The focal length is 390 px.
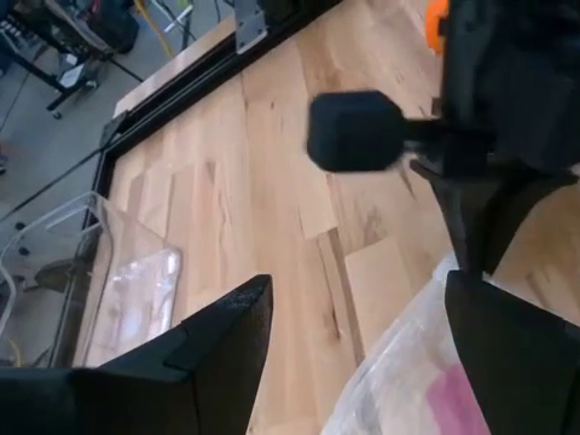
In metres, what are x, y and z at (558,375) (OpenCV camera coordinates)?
(0.044, 0.026, 0.059)

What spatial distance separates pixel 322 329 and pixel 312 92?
0.28 m

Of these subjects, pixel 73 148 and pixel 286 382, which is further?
pixel 73 148

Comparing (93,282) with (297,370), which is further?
(93,282)

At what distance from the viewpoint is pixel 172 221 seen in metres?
0.49

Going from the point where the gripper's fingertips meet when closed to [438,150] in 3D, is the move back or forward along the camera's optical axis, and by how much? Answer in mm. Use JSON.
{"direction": "forward", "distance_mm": 73}

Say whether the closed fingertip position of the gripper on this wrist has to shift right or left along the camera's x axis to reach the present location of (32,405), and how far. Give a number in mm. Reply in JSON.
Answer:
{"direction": "left", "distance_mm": 44}

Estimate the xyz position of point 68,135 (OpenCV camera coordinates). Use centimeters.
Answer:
(-191.1, -70.8, 359.1)

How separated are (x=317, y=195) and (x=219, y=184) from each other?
151 millimetres

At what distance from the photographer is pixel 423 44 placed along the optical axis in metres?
0.38

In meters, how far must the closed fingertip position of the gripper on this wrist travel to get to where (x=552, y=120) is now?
0.09

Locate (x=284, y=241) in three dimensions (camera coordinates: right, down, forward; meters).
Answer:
(-0.004, 0.022, 0.367)

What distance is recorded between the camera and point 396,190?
1.044 ft

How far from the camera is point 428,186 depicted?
301 millimetres

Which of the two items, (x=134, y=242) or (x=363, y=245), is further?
(x=134, y=242)

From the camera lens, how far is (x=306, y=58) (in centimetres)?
49.3

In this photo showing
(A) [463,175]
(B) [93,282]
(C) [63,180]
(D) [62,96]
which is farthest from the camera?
(D) [62,96]

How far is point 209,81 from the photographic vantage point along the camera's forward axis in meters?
0.59

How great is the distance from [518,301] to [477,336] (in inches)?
0.47

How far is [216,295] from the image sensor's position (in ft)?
1.27

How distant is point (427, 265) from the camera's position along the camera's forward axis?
0.892 ft

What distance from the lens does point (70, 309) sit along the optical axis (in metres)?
0.51

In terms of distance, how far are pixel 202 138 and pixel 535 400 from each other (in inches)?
20.81

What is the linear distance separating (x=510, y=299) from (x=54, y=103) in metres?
4.81

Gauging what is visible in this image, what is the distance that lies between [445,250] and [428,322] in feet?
0.17

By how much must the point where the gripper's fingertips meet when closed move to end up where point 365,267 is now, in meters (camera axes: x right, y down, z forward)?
(0.038, 0.019, 0.194)

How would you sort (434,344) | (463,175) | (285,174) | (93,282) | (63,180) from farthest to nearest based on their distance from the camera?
(63,180) > (93,282) > (285,174) > (434,344) > (463,175)
